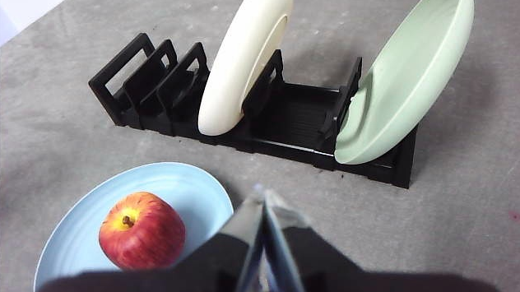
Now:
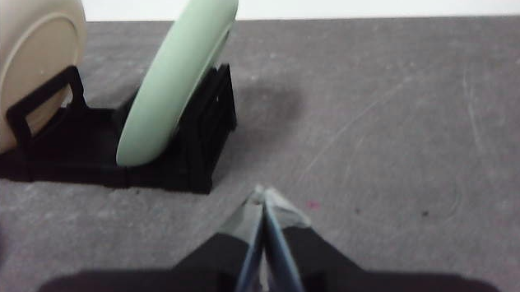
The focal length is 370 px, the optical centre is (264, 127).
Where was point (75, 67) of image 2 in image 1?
[279, 50]
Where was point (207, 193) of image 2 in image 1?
[407, 187]
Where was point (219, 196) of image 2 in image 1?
[419, 192]
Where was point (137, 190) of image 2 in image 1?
[342, 174]
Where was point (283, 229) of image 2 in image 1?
on the gripper
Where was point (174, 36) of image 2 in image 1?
[428, 84]
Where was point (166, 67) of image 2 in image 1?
[415, 111]
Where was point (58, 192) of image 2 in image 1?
[276, 166]
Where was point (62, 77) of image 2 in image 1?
[271, 61]
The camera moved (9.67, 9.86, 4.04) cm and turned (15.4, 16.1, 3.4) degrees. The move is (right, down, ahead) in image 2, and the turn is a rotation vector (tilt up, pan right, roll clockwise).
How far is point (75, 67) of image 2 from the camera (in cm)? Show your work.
In image 1: (279, 50)
Lens distortion: small
Without the rotation = (279, 50) rotated by (-15.4, -16.1, -3.4) degrees = (172, 153)
Shift in x = 172 - 75 = 97 px
Pixels from centre = 172 - 264 = -92 px
Depth = (focal length · move right - pixels from centre · move ahead) / shift = (370 · 9.67 - (-92) · 4.04) / 97 = (3577.9 - (-371.68)) / 97 = 3949.58 / 97 = 40.7 cm
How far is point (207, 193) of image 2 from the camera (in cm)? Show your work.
In image 1: (407, 187)
Lens distortion: small
Without the rotation = (407, 187) rotated by (-15.4, -16.1, -3.4) degrees = (309, 283)
Shift in x = 309 - 207 = 102 px
Pixels from centre = 309 - 264 = 45 px
Depth = (focal length · move right - pixels from centre · move ahead) / shift = (370 · 9.67 - 45 · 4.04) / 102 = (3577.9 - 181.8) / 102 = 3396.1 / 102 = 33.3 cm
